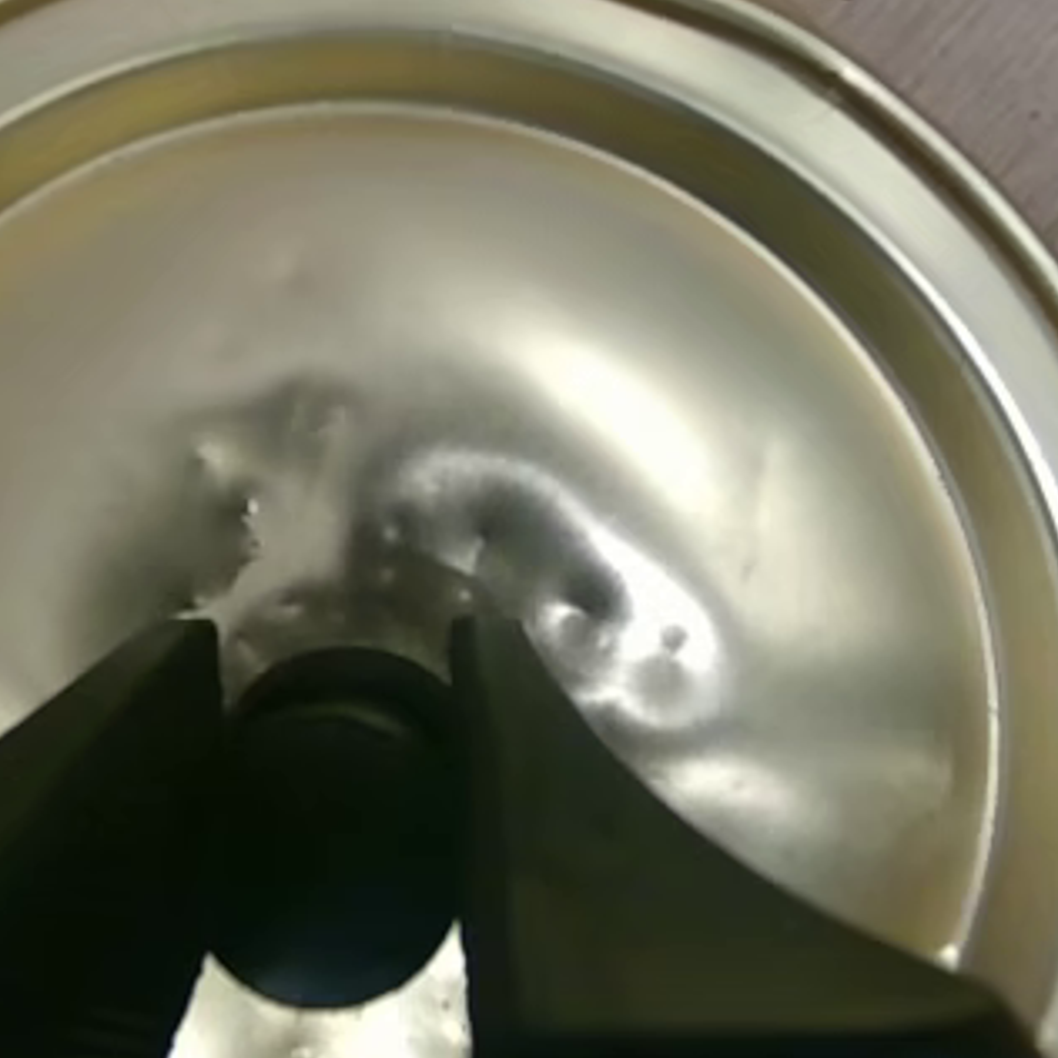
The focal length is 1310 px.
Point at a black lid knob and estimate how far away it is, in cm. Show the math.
Position in the image: (343, 858)
Opposite edges: (322, 1007), (346, 646)
Apparent size = √((346 − 322)² + (1007 − 646)²) = 362 px
Physical size ≈ 3.2 cm
Distance from the camera = focal length × physical size / apparent size = 1310 × 3.2 / 362 = 11.6 cm
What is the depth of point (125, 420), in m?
0.141
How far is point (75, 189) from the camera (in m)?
0.140
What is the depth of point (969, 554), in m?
0.137
